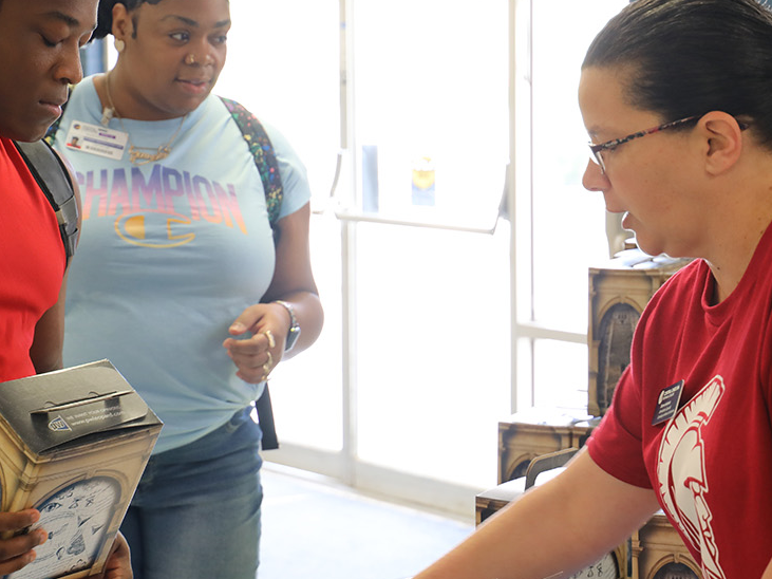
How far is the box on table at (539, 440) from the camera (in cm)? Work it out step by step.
Opposite edges: (497, 469), (598, 417)
True size ~ 19.6 cm
Apparent size = sqrt((598 - 497)**2 + (469 - 417)**2) = 114 px
Focal length ~ 1240 px
Depth = focal length * true size / apparent size = 1240 * 19.6 / 114 = 213.2 cm
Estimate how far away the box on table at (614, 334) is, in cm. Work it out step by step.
Opposite edges: (673, 257), (588, 411)
True size ~ 30.1 cm
Apparent size = sqrt((673 - 588)**2 + (411 - 257)**2) = 176 px
Depth = focal length * true size / apparent size = 1240 * 30.1 / 176 = 212.1 cm
